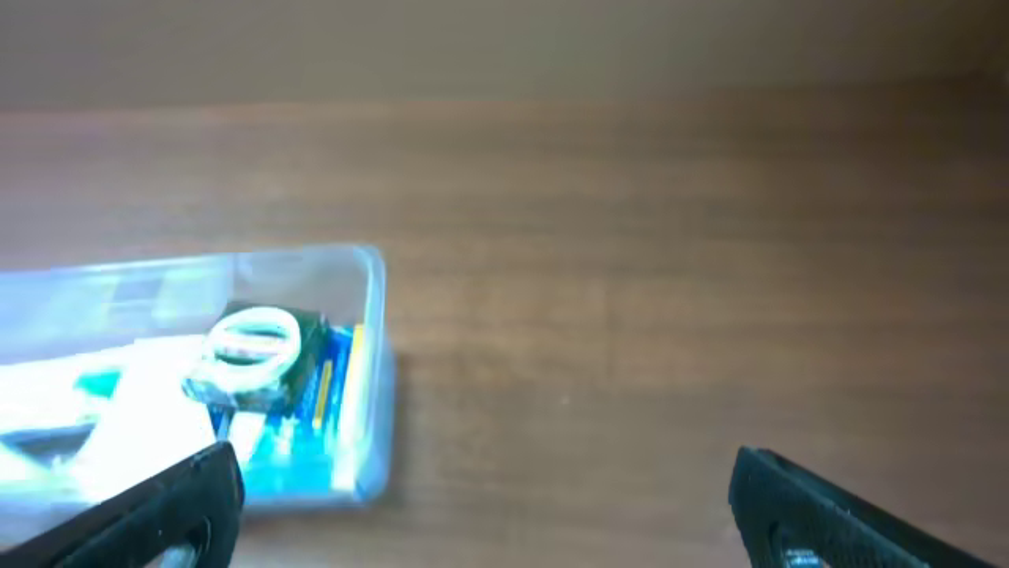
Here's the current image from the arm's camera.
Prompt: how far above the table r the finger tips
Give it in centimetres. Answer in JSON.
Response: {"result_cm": 22.4}

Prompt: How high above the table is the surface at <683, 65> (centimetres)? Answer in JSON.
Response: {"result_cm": 4.1}

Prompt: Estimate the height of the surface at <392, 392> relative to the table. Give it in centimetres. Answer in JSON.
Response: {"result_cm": 0.0}

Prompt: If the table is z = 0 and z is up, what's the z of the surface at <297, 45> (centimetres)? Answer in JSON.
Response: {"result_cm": 7.3}

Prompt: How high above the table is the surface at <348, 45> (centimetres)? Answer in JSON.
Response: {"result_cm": 7.0}

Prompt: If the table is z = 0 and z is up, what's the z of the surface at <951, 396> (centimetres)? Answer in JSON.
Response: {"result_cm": 0.0}

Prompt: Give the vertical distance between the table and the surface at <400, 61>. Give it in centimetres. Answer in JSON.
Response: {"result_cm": 5.2}

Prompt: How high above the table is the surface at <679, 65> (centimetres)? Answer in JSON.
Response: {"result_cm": 4.1}

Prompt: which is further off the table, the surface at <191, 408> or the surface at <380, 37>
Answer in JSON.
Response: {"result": "surface at <380, 37>"}

